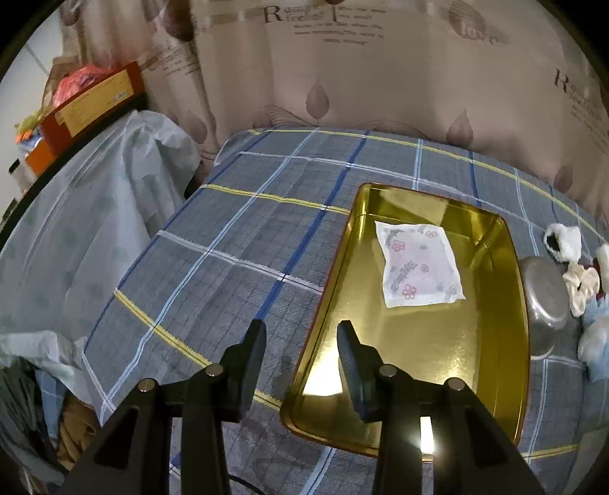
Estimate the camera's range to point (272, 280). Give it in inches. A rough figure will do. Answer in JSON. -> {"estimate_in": 9}
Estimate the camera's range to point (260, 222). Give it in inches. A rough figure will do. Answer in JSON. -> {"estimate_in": 11}
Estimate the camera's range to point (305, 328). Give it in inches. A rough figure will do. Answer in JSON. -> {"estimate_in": 8}
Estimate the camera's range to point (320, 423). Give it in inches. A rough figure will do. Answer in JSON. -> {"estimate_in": 6}
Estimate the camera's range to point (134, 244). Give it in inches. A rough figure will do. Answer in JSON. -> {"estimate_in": 22}
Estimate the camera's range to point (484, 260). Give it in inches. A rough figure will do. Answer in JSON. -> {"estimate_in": 8}
